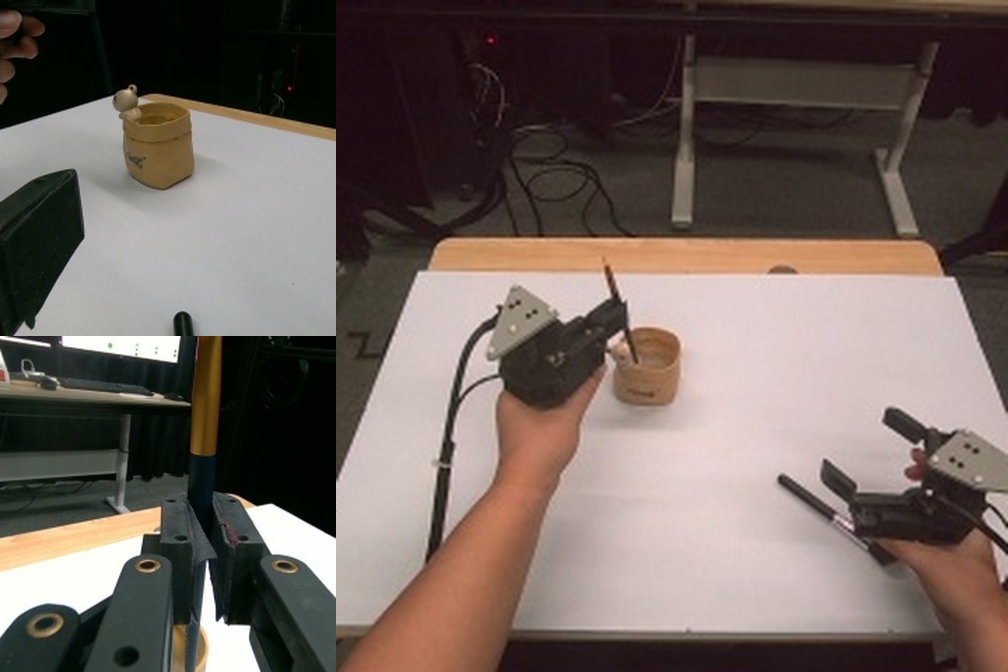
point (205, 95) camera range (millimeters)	1627
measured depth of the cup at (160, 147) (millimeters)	315
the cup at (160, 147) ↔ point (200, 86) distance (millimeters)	1383
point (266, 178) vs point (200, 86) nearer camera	point (266, 178)
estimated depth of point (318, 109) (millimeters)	1682
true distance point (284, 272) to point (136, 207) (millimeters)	157
